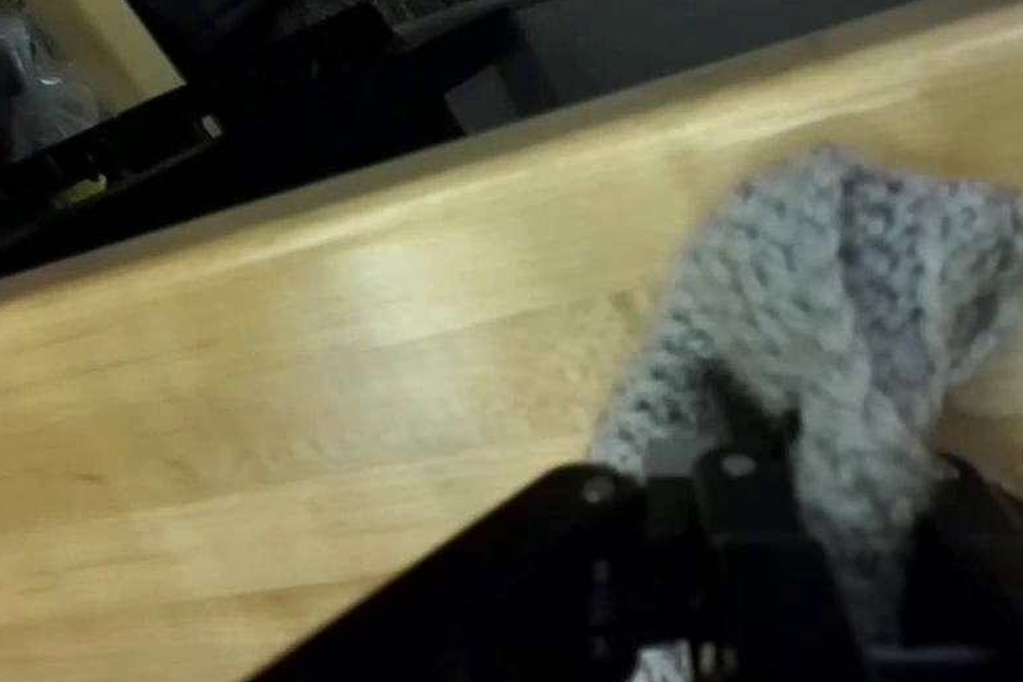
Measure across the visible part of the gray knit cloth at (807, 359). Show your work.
Physical span ≈ 4.5 cm
Edges: (662, 300), (938, 413)
Apparent span = √((938 - 662)² + (413 - 300)²) = 298 px
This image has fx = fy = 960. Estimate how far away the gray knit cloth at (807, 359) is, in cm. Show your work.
Depth = focal length × physical span / apparent span = 960 × 4.5 / 298 = 14.5 cm
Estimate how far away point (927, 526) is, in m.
0.116
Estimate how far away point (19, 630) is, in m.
0.253
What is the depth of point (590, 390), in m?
0.181
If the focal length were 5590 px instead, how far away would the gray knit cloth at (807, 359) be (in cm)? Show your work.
Depth = focal length × physical span / apparent span = 5590 × 4.5 / 298 = 84.4 cm
